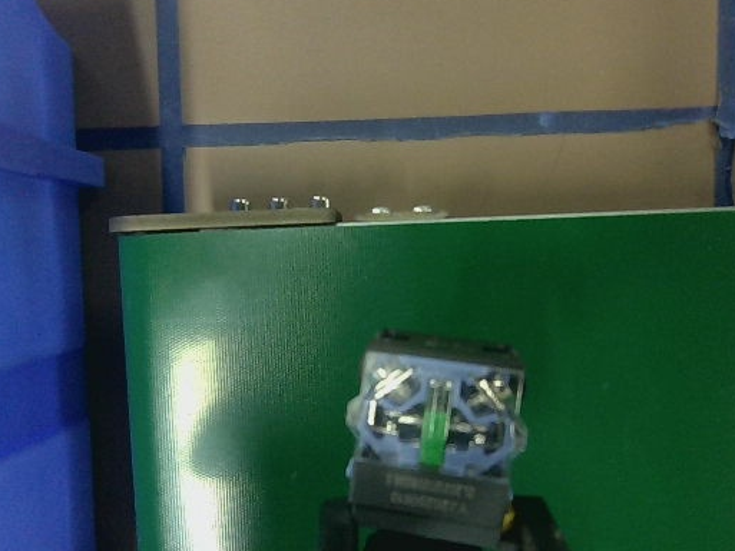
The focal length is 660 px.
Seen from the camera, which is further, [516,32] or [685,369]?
[516,32]

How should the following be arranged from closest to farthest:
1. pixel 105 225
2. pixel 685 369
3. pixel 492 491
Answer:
pixel 492 491 < pixel 685 369 < pixel 105 225

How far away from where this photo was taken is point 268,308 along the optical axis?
0.753 ft

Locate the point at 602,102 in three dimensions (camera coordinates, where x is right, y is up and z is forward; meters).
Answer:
(0.102, 0.075, 0.290)

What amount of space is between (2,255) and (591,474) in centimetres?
21.8

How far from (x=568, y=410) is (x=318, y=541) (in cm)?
12.0

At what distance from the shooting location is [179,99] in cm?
30.2

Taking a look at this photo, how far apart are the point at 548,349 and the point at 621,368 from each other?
0.026 meters

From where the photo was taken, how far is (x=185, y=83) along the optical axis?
30.2cm

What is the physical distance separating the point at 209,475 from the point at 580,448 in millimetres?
129

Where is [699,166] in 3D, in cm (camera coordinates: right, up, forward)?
(14.4, 4.7, 28.8)

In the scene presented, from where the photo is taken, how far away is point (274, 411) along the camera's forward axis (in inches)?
9.06

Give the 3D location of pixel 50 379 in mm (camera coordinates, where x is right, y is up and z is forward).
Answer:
(-126, -42, 266)

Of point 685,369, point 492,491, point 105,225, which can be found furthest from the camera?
point 105,225

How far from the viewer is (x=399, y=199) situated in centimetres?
29.6

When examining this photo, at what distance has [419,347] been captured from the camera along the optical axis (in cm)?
15.0

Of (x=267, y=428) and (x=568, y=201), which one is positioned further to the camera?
(x=568, y=201)

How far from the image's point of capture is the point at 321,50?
0.298 m

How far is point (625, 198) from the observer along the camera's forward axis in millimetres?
290

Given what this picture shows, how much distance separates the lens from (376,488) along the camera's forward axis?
137 millimetres

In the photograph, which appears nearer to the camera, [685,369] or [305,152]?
[685,369]

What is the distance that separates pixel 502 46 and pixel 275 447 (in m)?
0.194

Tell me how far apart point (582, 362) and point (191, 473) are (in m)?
0.141
